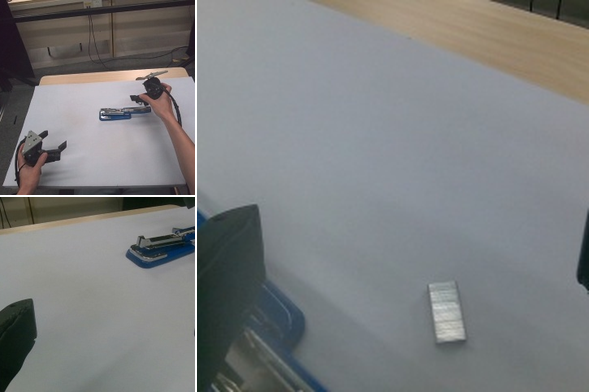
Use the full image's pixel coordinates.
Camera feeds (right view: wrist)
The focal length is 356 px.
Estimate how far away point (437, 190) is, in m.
0.183
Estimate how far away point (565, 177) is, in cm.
18.0
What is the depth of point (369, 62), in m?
0.240
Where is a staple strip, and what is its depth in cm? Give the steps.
Position in the image: (447, 311)
Endpoints: (442, 283), (451, 341)
Apparent span = √((451 - 442)² + (341 - 283)²) = 59 px
True span ≈ 2.3 cm
Distance = focal length · true span / apparent span = 356 · 2.3 / 59 = 13.9 cm
